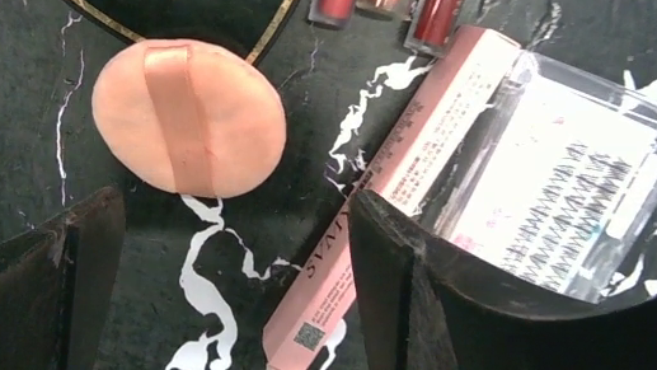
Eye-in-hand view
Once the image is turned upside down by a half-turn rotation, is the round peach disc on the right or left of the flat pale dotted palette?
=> right
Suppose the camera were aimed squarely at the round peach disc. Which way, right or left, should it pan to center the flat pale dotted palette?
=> right
